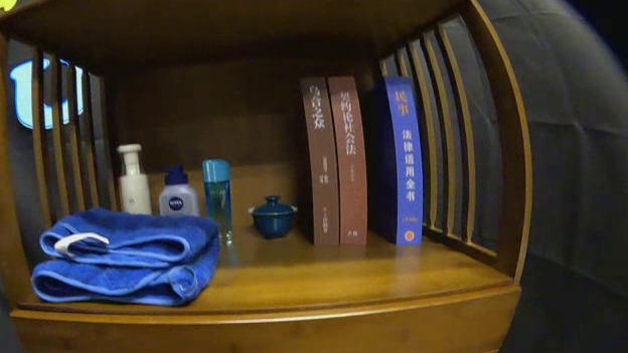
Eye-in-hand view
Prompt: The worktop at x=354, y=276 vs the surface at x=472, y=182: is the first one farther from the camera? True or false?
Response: False.

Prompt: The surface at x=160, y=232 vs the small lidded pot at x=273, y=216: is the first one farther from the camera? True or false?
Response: False.

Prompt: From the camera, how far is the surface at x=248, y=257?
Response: Approximately 39.3 cm.

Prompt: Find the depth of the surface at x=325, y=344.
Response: Approximately 24.6 cm.

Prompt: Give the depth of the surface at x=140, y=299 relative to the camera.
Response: Approximately 23.5 cm.

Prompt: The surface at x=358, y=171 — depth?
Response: Approximately 46.5 cm.

